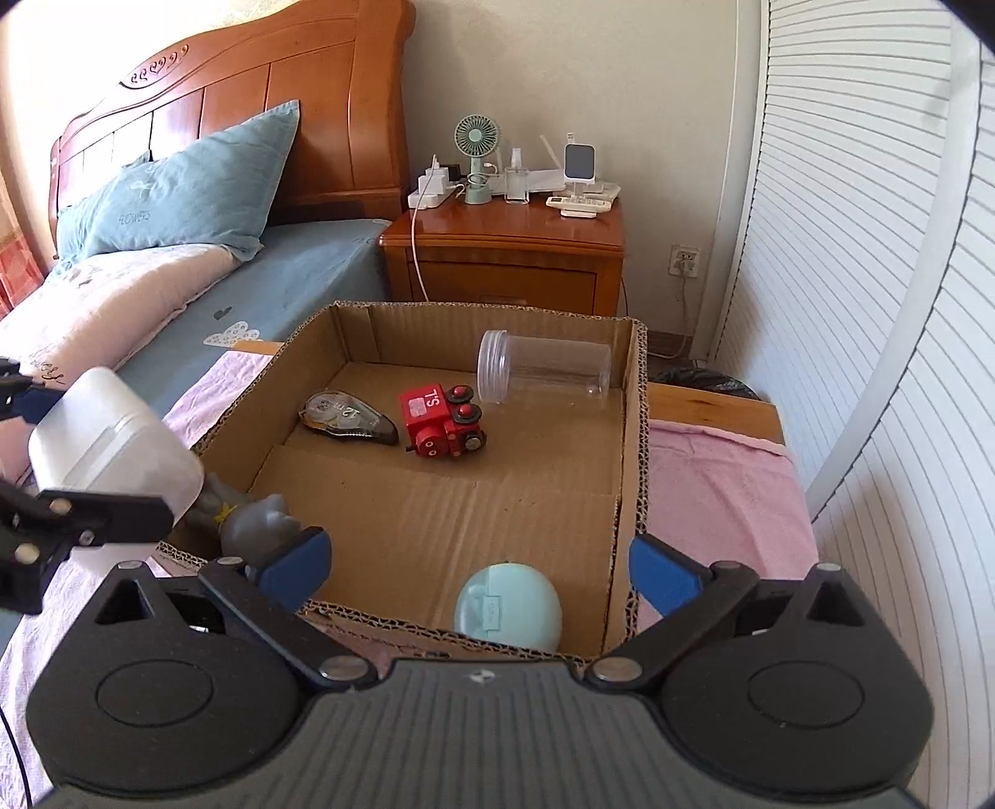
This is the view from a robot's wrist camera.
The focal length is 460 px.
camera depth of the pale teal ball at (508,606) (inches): 8.0
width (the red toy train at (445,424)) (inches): 1.9
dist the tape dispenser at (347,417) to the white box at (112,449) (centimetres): 20.9
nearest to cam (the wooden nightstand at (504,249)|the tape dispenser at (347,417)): tape dispenser
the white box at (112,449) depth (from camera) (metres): 0.119
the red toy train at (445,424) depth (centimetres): 29.3
